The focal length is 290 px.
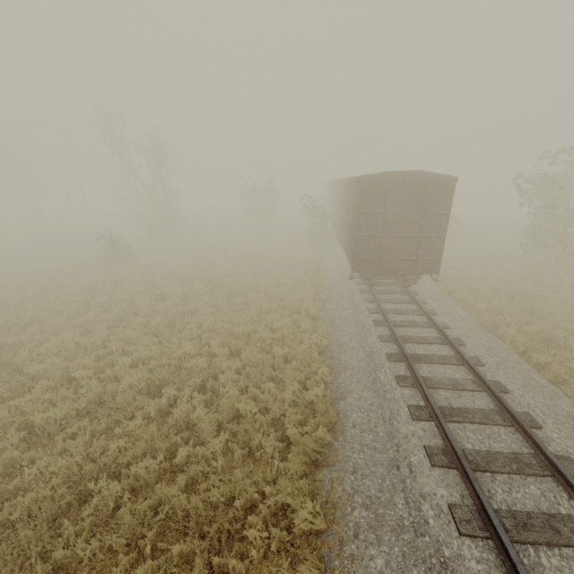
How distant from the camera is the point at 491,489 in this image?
463 cm

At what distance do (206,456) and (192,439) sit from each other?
1.64ft

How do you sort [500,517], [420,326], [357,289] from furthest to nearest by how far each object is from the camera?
[357,289], [420,326], [500,517]

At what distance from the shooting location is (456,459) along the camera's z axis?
198 inches

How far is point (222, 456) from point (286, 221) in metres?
33.2

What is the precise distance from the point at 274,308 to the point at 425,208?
6931 millimetres

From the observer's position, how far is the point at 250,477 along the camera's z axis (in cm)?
510

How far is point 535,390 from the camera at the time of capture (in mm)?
7027

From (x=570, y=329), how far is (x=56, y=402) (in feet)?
54.2

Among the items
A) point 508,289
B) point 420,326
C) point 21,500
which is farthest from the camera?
point 508,289

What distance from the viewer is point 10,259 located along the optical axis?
19531 mm

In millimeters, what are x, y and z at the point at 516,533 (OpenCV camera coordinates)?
(3194, 3431, 4000)

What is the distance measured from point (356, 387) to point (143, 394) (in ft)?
17.9

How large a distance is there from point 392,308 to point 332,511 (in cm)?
795

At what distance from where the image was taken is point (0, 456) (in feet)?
18.5

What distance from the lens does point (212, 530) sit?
425cm

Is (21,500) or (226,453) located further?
(226,453)

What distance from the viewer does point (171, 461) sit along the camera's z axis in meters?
5.87

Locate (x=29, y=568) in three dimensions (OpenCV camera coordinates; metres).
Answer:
(-3.54, 3.86, 3.94)

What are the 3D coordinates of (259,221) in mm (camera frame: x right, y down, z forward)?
(-2914, -6928, 30578)

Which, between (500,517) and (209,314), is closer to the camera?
(500,517)

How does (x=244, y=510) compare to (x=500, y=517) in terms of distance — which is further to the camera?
(x=244, y=510)

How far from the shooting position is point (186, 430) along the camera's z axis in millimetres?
6613
